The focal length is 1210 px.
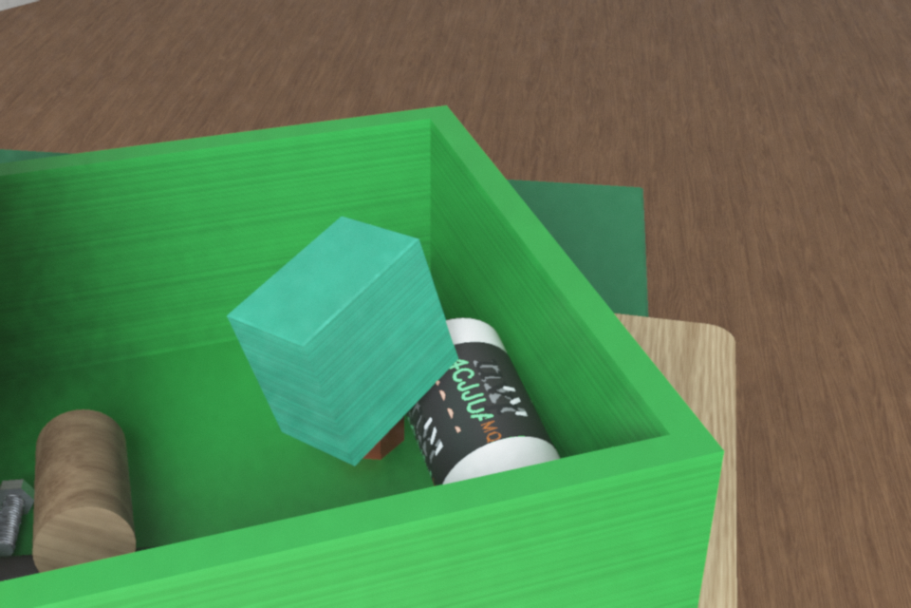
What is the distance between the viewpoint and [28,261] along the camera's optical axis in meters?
0.605

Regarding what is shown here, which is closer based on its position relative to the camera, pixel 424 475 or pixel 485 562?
pixel 485 562

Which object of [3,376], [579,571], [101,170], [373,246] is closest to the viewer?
[579,571]

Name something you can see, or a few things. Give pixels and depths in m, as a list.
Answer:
- box (346,337): 0.453 m
- bolt (12,511): 0.537 m

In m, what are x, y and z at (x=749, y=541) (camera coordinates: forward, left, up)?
(1.708, -0.413, -0.333)

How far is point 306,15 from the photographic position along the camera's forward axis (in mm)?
3454

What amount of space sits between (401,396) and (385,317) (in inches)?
1.49

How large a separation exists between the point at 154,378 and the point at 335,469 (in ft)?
0.406

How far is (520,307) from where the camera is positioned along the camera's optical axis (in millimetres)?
549

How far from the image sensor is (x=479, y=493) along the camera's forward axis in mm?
394

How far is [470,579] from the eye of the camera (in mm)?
406

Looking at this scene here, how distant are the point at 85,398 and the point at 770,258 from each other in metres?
1.911

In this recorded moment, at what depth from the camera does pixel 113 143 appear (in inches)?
108.21

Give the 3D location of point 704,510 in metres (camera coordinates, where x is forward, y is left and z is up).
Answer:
(0.427, -0.088, -0.073)

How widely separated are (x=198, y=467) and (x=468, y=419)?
0.526ft

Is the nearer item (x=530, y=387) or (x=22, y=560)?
(x=22, y=560)

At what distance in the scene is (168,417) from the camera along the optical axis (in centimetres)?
61.2

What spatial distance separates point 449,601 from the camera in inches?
16.09
